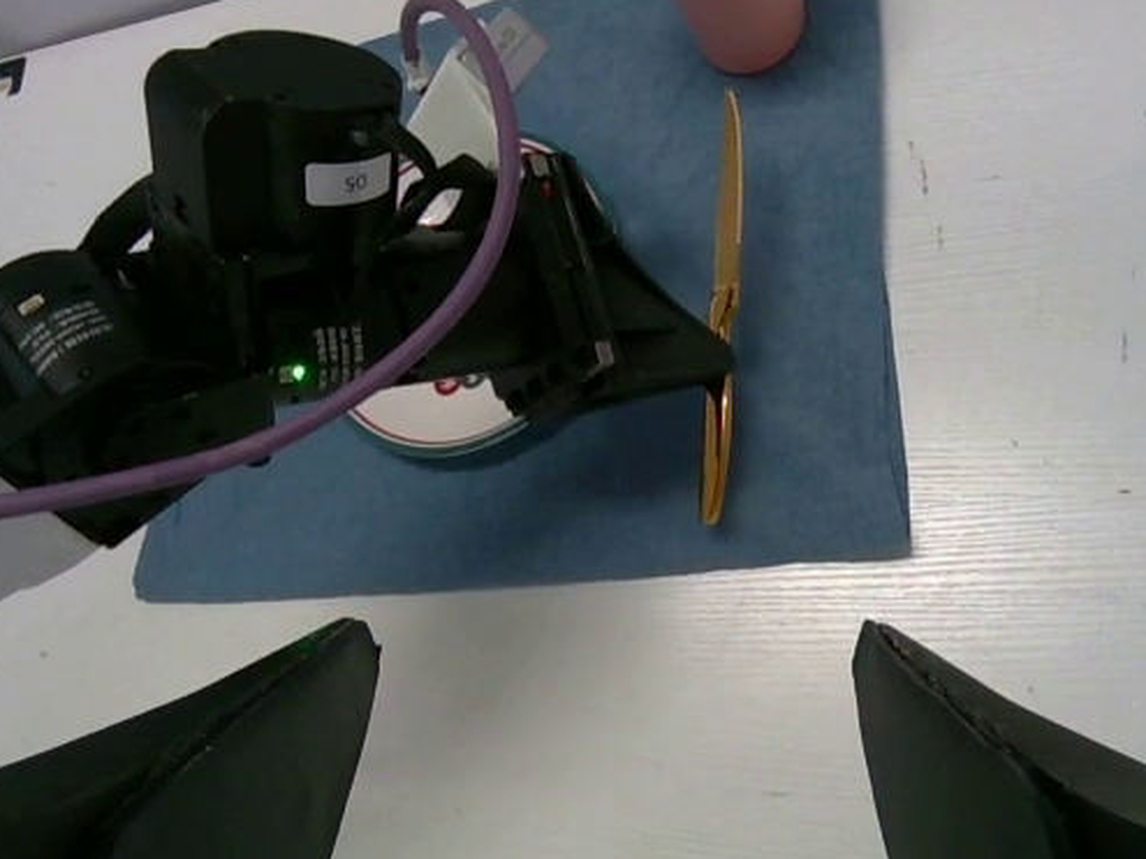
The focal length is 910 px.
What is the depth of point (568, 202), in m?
0.363
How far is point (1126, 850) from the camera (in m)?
0.067
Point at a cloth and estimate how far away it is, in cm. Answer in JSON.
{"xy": [343, 517], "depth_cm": 53.9}
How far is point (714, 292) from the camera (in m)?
0.469
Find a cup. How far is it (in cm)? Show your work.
Location: (746, 19)
Edges: (688, 24), (804, 24)
Size in pixels = 804 − 688 = 116 px
True size ≈ 6.3 cm
Depth = focal length × true size / size in pixels = 910 × 6.3 / 116 = 49.4 cm
